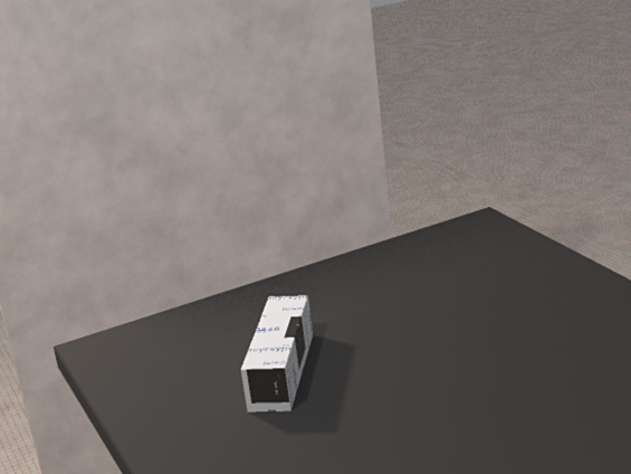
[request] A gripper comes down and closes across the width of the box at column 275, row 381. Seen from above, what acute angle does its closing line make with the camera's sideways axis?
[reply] 11 degrees
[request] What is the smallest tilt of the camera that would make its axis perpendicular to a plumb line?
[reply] 24 degrees
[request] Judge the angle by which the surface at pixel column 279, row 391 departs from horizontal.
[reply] 90 degrees
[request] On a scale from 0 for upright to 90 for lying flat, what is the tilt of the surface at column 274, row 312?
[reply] 90 degrees
